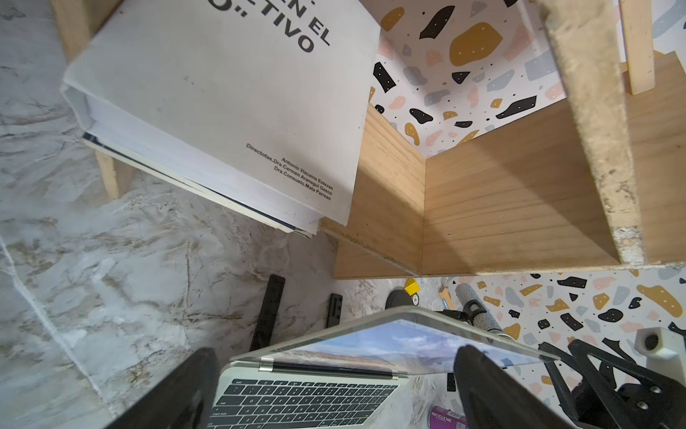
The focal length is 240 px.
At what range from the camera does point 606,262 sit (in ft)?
0.706

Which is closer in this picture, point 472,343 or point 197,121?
point 197,121

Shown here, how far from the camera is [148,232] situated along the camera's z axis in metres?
0.333

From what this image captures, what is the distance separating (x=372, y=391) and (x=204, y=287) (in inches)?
11.53

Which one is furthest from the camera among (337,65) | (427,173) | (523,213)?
(427,173)

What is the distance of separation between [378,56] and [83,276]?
494 millimetres

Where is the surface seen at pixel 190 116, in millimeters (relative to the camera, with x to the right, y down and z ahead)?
(-77, -52, 125)

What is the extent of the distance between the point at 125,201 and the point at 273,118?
29.8cm

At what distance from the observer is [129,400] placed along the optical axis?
0.966 ft

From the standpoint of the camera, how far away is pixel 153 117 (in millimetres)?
115

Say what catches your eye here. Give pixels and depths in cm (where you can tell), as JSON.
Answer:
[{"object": "lid", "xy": [389, 341]}, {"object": "black folding stand", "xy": [269, 308], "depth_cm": 41.3}]

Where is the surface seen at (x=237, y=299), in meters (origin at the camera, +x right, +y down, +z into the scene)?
(-0.164, 0.116, 0.391)

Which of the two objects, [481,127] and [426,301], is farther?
[426,301]

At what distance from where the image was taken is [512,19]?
0.307m

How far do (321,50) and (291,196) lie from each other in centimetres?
12.3

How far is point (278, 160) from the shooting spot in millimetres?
152

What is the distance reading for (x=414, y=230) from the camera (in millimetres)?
363

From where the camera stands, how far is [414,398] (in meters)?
0.619
